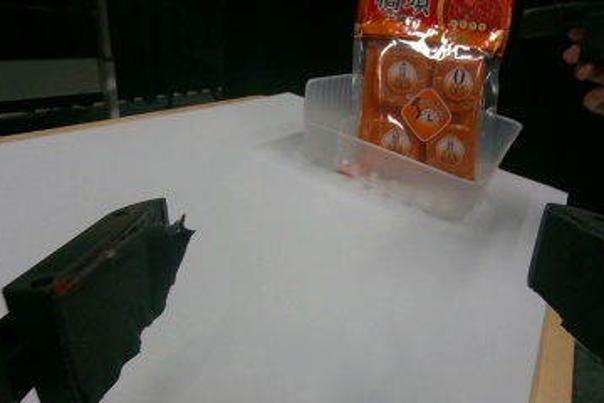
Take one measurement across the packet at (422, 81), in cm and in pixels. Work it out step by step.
True size ~ 15.9 cm
Endpoints: (355, 74), (497, 90)
Size in pixels = sqrt((497 - 355)**2 + (90 - 74)**2) = 143 px
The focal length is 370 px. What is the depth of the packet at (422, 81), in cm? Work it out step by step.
Depth = focal length * true size / size in pixels = 370 * 15.9 / 143 = 41.1 cm
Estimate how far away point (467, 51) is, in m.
0.378
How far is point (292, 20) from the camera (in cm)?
140.5
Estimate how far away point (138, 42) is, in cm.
218.3
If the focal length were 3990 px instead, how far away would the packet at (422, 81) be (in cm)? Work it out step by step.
Depth = focal length * true size / size in pixels = 3990 * 15.9 / 143 = 443.6 cm
